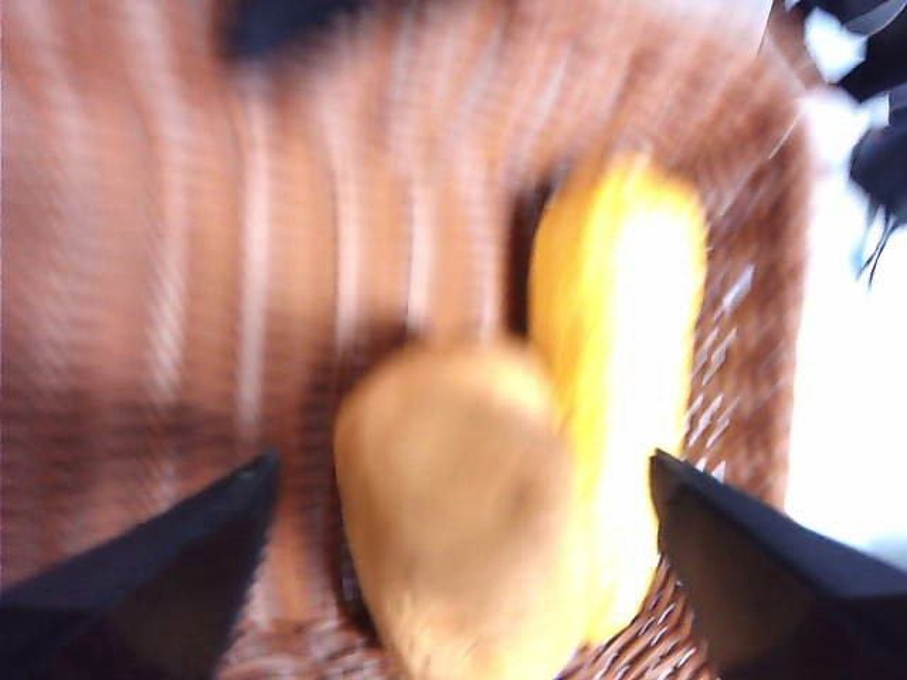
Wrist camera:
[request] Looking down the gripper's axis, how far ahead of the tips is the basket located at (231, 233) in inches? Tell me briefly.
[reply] Close to 2.7 inches.
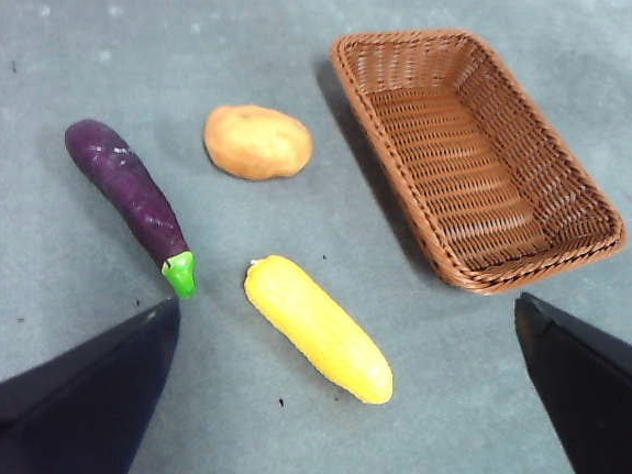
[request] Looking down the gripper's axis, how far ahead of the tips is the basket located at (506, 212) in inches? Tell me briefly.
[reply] Close to 13.6 inches.
